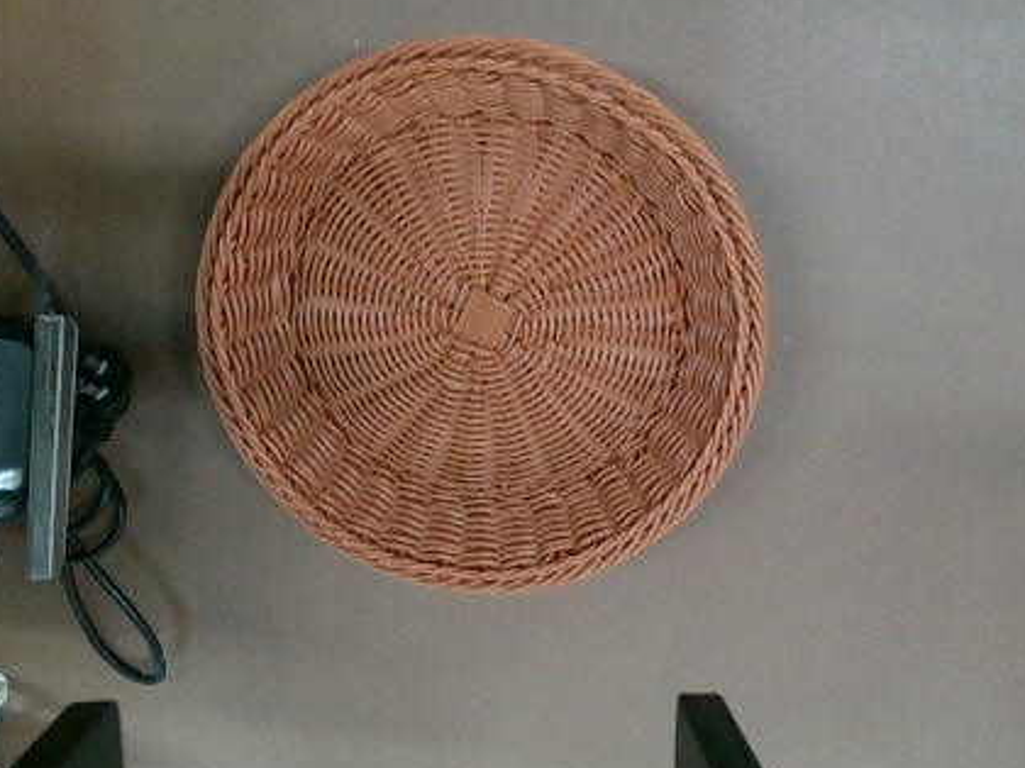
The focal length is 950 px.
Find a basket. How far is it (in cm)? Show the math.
Position in the image: (484, 303)
Edge pixels: (198, 314), (765, 314)
Size in pixels = 765 − 198 = 567 px
Physical size ≈ 29.0 cm
Depth = focal length × physical size / size in pixels = 950 × 29.0 / 567 = 48.6 cm
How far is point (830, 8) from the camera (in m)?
0.475
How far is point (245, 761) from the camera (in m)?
0.653
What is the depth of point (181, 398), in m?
0.568
